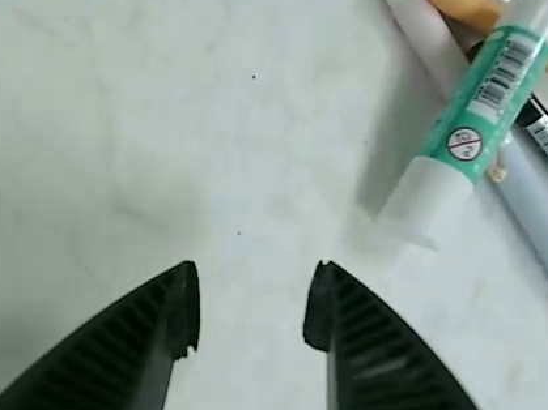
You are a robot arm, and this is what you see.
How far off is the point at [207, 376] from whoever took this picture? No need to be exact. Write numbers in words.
Fifteen centimetres.
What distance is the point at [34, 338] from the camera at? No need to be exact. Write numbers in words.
Fourteen centimetres.
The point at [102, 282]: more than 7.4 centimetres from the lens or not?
Yes.
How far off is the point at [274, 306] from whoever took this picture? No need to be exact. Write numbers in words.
Seventeen centimetres.
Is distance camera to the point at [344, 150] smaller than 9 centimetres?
No.
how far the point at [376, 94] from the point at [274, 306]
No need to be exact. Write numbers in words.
Eight centimetres.
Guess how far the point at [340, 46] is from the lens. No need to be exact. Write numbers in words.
Nineteen centimetres.
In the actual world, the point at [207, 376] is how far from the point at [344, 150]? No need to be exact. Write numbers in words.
Eight centimetres.
